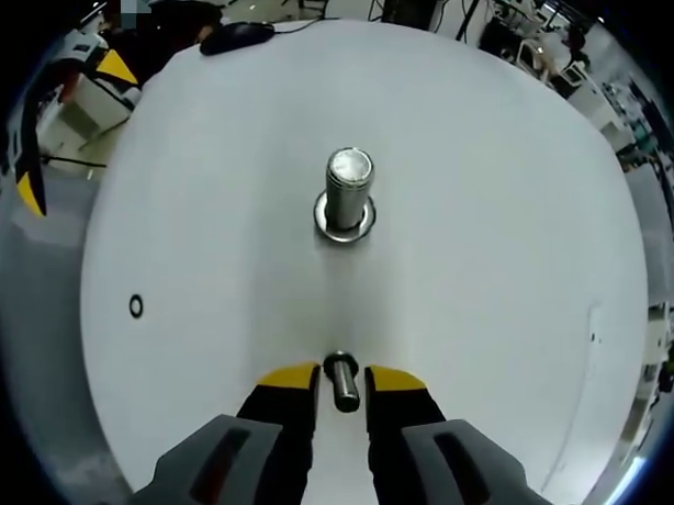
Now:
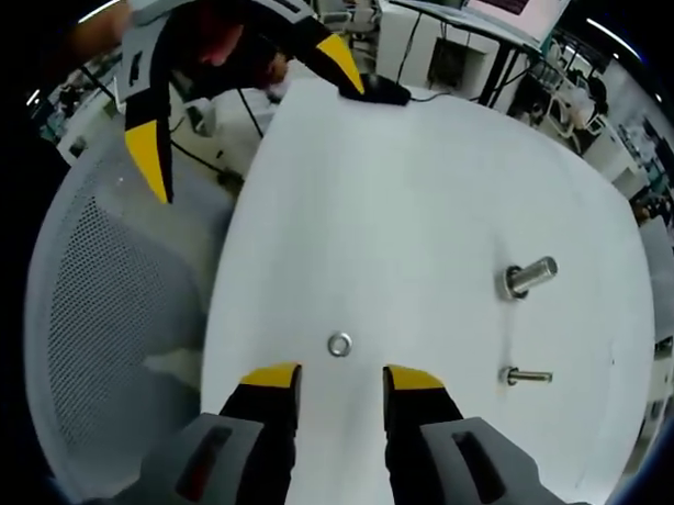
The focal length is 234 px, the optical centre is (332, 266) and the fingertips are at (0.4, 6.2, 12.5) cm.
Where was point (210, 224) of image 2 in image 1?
[80, 211]
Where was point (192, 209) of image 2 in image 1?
[67, 204]
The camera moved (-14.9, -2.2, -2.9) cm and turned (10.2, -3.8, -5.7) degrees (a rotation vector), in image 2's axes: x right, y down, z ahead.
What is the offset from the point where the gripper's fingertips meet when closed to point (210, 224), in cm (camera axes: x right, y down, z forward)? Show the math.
In image 1: (80, 211)
Lens distortion: too large to triangulate
Depth ≈ 20.8 cm
Right of the camera ≈ -12.2 cm
Down from the camera ≈ -4.2 cm
Offset = (right, down, depth) - fingertips = (-12.2, -4.2, 20.8) - (0.4, 6.2, 12.5) = (-12.6, -10.4, 8.3) cm
Between the fingers? no
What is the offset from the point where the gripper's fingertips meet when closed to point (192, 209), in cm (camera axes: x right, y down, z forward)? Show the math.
In image 1: (67, 204)
Lens distortion: too large to triangulate
Depth ≈ 18.8 cm
Right of the camera ≈ -13.2 cm
Down from the camera ≈ -5.4 cm
Offset = (right, down, depth) - fingertips = (-13.2, -5.4, 18.8) - (0.4, 6.2, 12.5) = (-13.6, -11.6, 6.3) cm
Between the fingers? no
